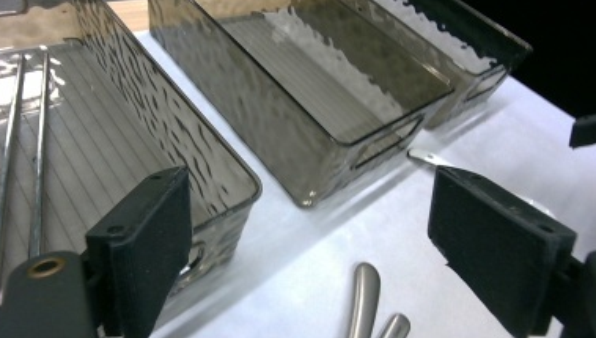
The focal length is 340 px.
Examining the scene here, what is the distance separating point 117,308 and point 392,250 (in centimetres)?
22.7

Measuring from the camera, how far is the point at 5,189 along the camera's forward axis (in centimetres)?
20.2

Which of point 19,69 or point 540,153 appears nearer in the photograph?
point 19,69

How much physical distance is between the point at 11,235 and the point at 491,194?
9.38 inches

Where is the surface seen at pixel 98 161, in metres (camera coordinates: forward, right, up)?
(0.233, -0.140, 0.005)

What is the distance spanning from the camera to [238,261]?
0.222 m

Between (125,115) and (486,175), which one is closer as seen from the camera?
(125,115)

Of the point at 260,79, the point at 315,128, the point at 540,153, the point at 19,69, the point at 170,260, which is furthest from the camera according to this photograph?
the point at 540,153

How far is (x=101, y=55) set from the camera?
0.278 metres

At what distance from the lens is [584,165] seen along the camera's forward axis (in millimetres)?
423

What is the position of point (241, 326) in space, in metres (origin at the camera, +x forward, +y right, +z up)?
(0.199, -0.033, -0.092)

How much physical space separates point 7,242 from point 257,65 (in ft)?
0.602

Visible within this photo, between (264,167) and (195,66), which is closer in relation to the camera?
(264,167)

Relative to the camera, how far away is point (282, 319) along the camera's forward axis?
208 millimetres

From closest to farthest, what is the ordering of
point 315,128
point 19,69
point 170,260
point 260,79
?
1. point 170,260
2. point 315,128
3. point 260,79
4. point 19,69

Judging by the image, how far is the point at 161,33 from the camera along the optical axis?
324mm

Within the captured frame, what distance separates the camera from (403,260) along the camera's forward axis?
0.854 ft

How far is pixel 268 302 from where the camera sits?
212 millimetres

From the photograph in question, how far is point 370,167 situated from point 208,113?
147mm

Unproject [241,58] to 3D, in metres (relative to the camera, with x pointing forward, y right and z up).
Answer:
(0.243, -0.041, 0.080)

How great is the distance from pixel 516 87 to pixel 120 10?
0.538m

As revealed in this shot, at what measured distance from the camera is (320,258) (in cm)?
24.1

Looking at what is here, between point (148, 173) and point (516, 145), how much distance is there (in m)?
0.402
